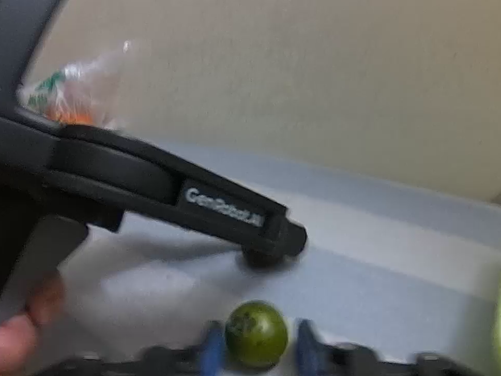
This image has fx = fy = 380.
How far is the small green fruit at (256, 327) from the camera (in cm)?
15.4
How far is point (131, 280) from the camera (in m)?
0.207
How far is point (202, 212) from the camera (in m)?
0.116
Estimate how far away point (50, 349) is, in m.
0.165
